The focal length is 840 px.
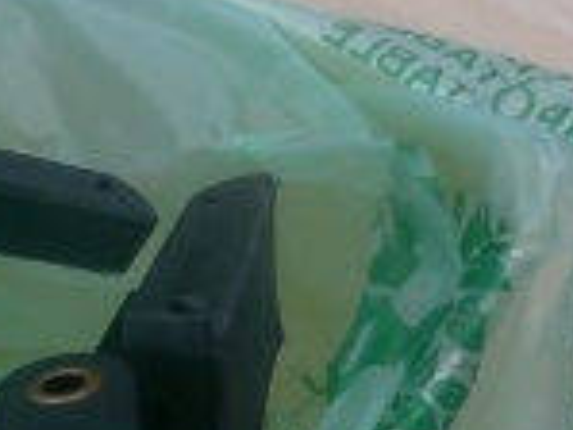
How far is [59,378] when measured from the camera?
2.78 inches

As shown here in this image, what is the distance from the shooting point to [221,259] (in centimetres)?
8.3

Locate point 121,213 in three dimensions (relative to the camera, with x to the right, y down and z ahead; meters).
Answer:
(-0.030, -0.001, 0.157)

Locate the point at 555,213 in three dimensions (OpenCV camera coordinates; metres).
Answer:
(0.047, 0.000, 0.141)

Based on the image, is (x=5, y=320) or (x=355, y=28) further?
(x=5, y=320)

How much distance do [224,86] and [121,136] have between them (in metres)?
0.03

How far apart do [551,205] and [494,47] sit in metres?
0.21

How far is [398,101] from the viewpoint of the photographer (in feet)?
0.54

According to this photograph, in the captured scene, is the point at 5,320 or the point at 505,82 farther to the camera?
the point at 5,320

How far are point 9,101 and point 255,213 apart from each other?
0.425 feet

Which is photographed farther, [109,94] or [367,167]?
[109,94]

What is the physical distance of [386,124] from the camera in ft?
0.55

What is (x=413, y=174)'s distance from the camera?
0.16m

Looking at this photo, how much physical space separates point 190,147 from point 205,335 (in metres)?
0.12

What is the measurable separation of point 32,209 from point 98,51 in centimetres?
5.5

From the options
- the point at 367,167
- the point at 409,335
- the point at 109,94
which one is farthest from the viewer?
the point at 109,94

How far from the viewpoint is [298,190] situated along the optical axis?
0.581ft

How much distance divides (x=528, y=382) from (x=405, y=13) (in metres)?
0.25

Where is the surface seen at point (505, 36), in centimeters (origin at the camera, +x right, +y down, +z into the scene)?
(9.2, -7.5, 34.2)

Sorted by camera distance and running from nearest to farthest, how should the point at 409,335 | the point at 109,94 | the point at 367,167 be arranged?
the point at 409,335
the point at 367,167
the point at 109,94

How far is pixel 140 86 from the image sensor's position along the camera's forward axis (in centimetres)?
19.1

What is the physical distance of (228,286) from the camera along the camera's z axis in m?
0.08

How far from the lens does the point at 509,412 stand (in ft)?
0.46
